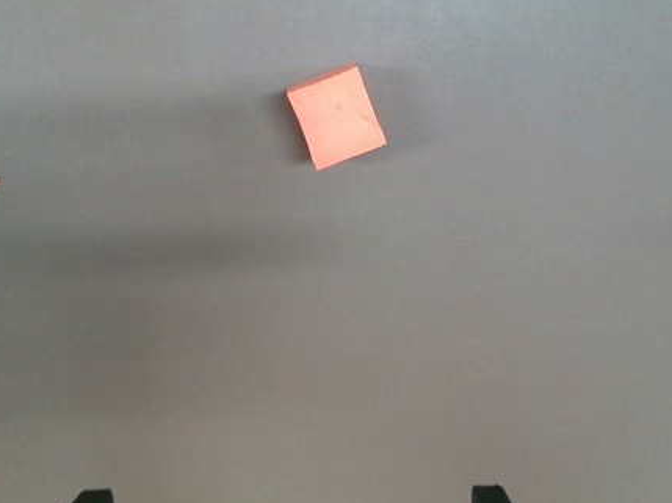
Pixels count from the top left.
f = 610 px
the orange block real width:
2.3 in
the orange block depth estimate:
18.4 in
